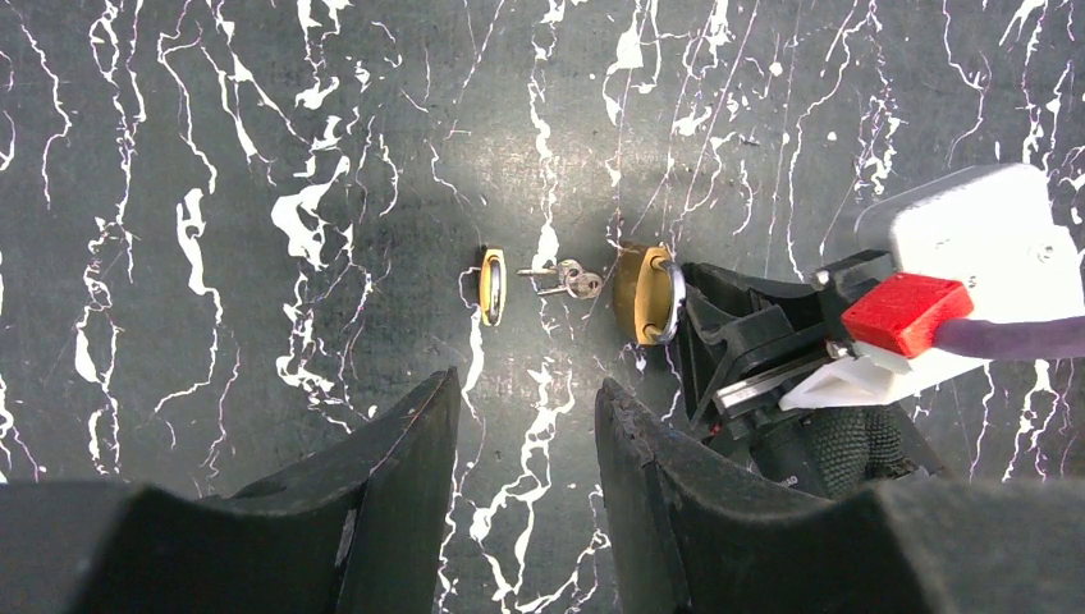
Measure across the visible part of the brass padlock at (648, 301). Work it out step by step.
Actual size ≈ 4.8 cm
Edges: (643, 344), (655, 247)
Apparent size = √((655 - 643)² + (344 - 247)²) = 98 px
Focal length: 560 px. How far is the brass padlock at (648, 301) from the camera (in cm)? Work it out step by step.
Distance = focal length · actual size / apparent size = 560 · 4.8 / 98 = 27.4 cm
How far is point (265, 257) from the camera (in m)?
0.279
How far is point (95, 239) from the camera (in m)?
0.269
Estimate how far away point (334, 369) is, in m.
0.294
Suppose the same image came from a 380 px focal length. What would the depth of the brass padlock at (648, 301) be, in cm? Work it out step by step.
Distance = focal length · actual size / apparent size = 380 · 4.8 / 98 = 18.6 cm
